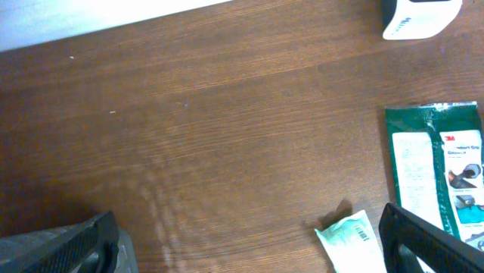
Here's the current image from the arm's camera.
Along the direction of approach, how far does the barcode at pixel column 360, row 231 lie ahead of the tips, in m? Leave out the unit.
0.180

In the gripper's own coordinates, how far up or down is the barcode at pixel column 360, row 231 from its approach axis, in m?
0.199 down

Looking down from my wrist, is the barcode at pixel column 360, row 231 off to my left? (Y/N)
N

